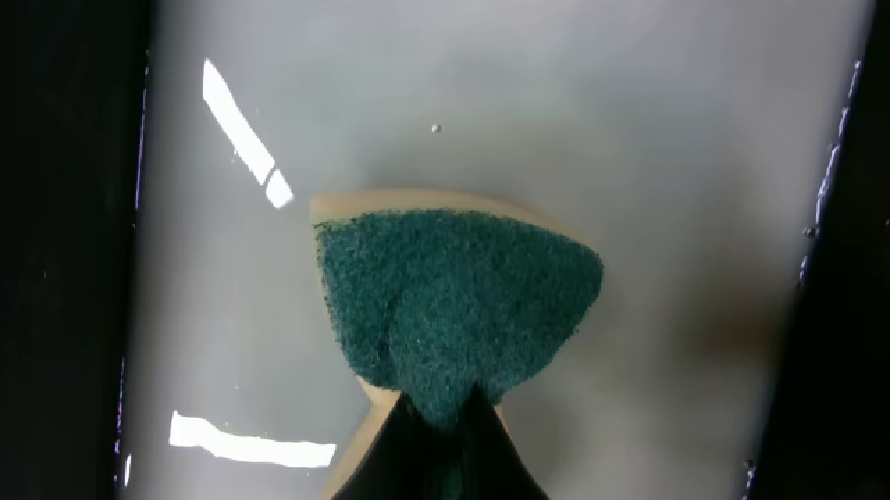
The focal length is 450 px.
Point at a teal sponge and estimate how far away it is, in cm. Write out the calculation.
Pixel: (462, 286)
Endpoints: (331, 320), (580, 320)
Size in pixels = 580 - 331 = 249 px
Real size: about 5.4 cm
Depth = focal length * real size / size in pixels = 450 * 5.4 / 249 = 9.8 cm
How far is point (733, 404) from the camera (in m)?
0.121
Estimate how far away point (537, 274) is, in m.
0.096
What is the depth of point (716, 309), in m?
0.118
